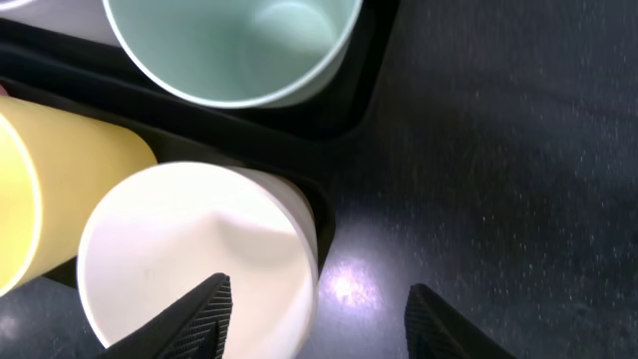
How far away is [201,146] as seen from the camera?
19.4 cm

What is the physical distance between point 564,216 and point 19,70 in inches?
13.13

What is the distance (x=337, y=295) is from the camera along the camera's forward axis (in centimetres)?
19.8

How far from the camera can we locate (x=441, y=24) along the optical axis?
17.1 cm

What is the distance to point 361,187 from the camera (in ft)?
0.612

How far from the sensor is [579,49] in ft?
0.547

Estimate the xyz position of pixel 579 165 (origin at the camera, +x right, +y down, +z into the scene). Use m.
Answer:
(0.141, -0.010, 0.174)

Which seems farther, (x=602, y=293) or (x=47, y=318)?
(x=47, y=318)

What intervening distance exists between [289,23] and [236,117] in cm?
5.9

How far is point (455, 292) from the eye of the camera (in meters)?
0.189

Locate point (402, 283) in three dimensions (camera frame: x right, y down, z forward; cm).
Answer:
(4.9, 5.9, 19.2)

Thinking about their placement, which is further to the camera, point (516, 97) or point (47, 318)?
point (47, 318)

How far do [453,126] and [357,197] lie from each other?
0.215 feet

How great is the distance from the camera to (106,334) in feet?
0.334

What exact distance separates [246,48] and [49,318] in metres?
0.227

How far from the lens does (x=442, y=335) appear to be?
7.0cm

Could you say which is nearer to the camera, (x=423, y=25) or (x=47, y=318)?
(x=423, y=25)
